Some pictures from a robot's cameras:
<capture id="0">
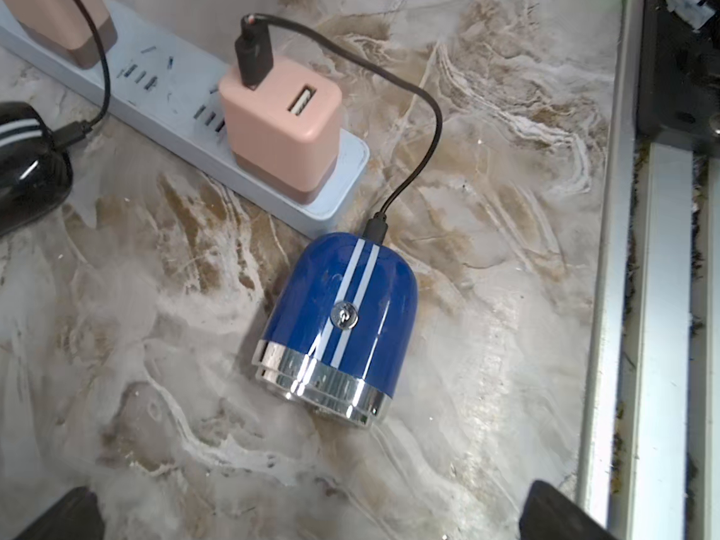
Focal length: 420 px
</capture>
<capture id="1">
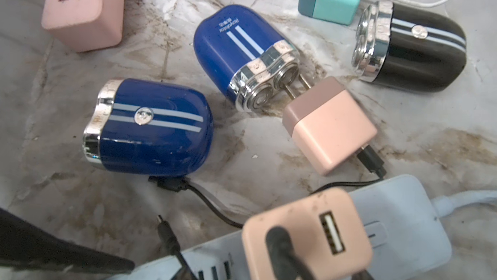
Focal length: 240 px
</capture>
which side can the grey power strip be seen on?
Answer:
right
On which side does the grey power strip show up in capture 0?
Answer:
left
